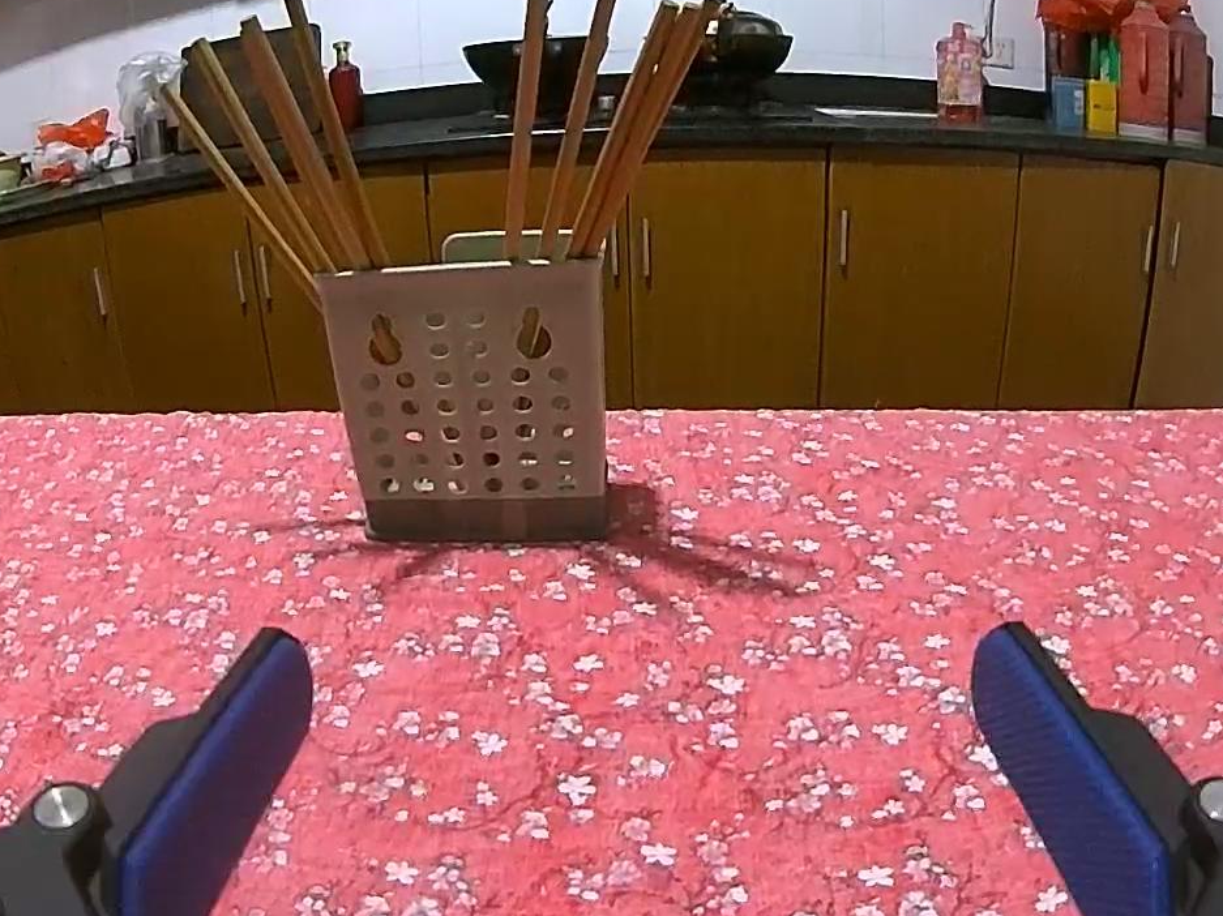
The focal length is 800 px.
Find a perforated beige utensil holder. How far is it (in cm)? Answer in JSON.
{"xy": [469, 372], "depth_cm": 36.4}
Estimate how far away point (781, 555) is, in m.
0.387
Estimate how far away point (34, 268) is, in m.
1.422
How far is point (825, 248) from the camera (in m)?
1.509
